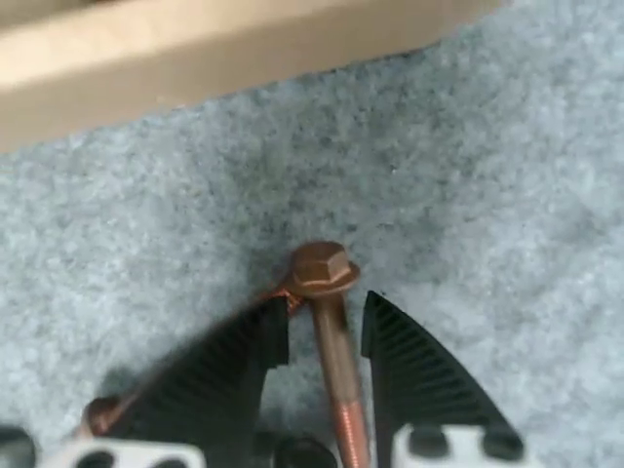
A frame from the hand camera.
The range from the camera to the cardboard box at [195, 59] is 0.061m.
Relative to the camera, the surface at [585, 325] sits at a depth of 0.142m.
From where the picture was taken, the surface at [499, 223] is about 0.131m away.
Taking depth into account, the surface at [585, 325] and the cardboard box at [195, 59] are 0.142m apart.
